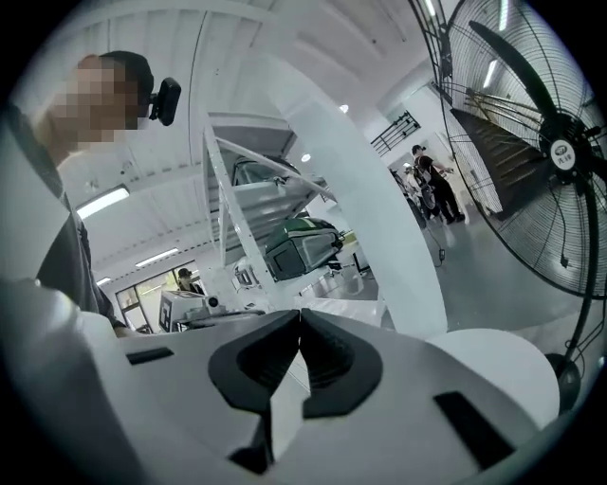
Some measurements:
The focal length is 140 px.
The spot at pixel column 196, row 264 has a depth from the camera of 431.7 cm.
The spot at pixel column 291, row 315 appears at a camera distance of 9.6 cm.
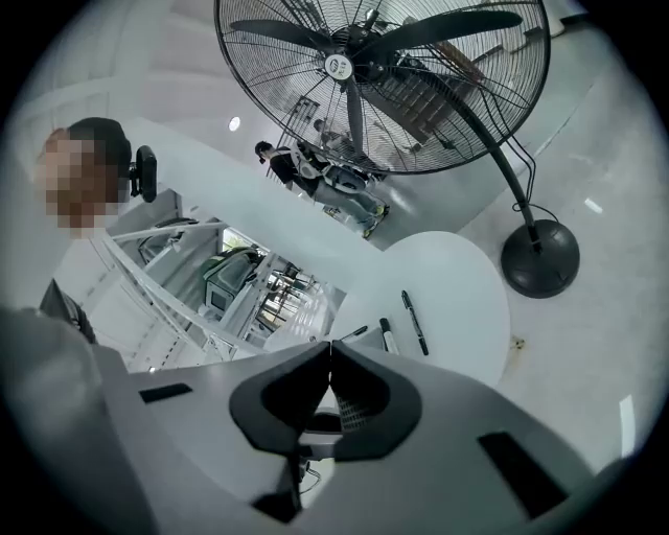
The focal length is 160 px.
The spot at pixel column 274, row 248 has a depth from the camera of 75.4 cm.
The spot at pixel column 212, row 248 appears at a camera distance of 97.4 cm.
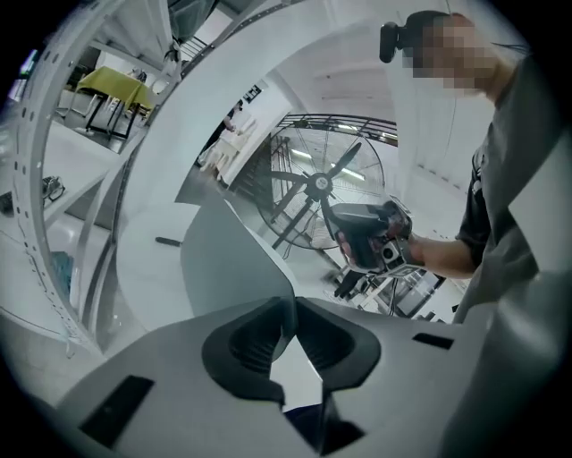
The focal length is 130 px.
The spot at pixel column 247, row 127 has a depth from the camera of 249.5 cm.
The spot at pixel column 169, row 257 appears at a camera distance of 20.5 cm.
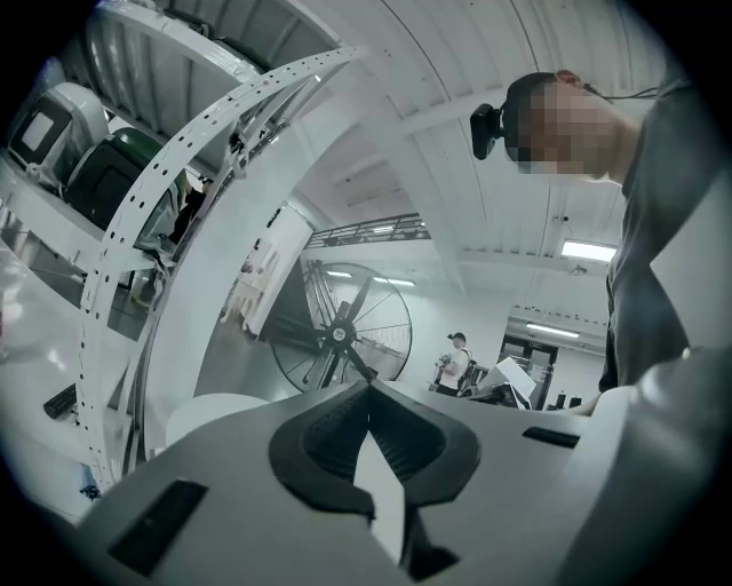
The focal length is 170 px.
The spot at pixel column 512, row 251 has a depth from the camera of 199.9 cm.
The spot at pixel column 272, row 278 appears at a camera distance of 271.3 cm.
